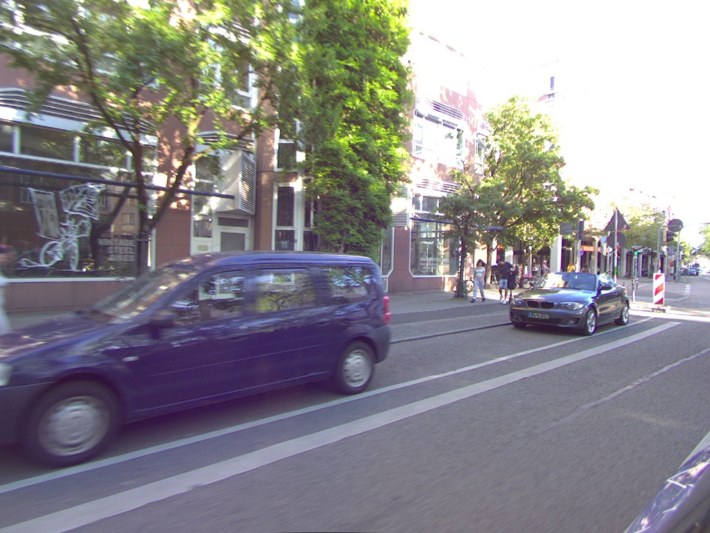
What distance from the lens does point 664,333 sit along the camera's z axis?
10.1 meters

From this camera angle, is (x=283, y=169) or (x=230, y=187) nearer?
(x=230, y=187)

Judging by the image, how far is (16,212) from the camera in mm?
9899

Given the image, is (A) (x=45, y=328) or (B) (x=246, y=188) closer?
(A) (x=45, y=328)

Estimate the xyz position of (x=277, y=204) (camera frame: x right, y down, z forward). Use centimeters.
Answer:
(-245, -185, 1362)

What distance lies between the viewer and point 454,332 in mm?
9672

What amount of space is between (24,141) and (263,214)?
23.0 ft

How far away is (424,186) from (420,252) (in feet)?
19.6

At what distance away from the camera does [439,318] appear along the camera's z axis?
11250 mm

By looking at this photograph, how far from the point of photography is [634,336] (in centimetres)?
963

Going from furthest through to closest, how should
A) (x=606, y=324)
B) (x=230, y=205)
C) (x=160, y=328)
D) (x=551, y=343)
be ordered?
(x=230, y=205) > (x=606, y=324) > (x=551, y=343) > (x=160, y=328)

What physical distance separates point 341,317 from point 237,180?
847 cm

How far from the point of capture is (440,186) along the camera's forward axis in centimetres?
2075

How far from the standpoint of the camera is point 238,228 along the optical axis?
1386 centimetres

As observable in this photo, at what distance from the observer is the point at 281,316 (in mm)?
4422

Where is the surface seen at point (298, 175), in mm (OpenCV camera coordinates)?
(-1758, -2719, 13600)

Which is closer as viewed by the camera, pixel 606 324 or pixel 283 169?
pixel 606 324

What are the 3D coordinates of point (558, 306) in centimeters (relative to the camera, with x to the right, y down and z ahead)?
(469, 88, 1055)

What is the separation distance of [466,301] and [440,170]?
23.5ft

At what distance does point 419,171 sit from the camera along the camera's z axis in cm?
1985

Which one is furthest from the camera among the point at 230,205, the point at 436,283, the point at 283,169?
the point at 436,283

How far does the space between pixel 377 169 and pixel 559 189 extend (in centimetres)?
1166

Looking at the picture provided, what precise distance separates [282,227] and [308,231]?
84cm
